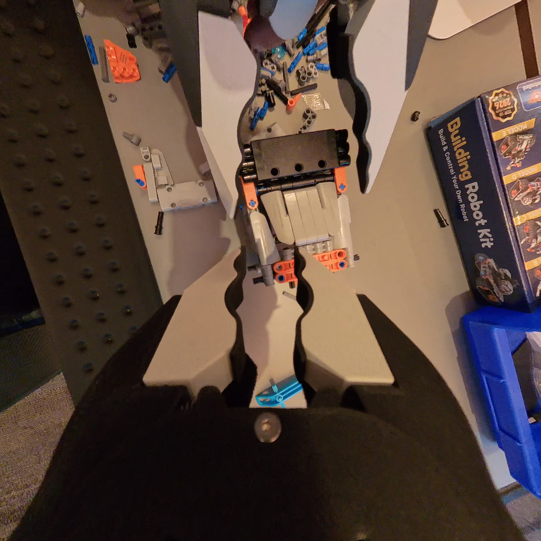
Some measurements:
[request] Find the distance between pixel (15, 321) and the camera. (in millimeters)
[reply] 326 millimeters
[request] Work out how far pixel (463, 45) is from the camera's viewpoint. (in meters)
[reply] 0.275 meters
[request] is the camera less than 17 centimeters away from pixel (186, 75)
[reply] yes
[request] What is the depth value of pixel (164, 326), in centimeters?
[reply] 7.8 centimeters
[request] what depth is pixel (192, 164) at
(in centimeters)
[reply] 23.8 centimeters
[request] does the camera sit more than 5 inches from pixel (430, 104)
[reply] yes
